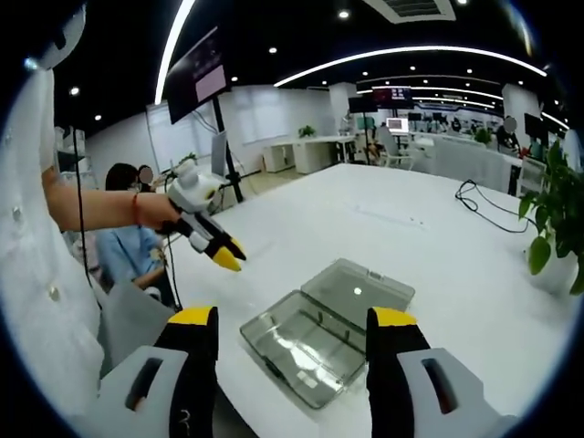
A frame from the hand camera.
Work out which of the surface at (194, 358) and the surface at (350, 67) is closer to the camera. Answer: the surface at (194, 358)
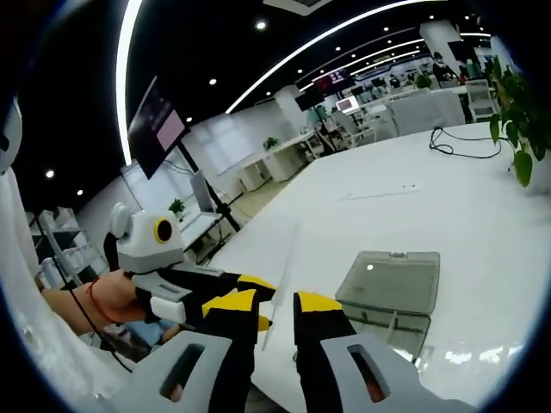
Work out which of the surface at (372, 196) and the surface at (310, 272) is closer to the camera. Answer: the surface at (310, 272)
